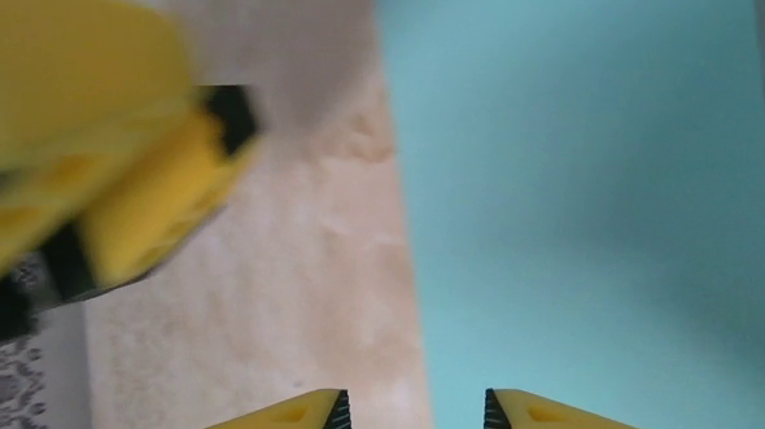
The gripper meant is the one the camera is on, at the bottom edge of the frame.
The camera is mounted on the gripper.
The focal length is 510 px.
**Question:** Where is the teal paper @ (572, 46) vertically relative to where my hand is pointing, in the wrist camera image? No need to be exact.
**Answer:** up by 57 mm

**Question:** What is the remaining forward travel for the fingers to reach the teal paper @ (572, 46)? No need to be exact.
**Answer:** ~64 mm

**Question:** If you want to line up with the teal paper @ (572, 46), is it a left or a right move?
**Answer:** right

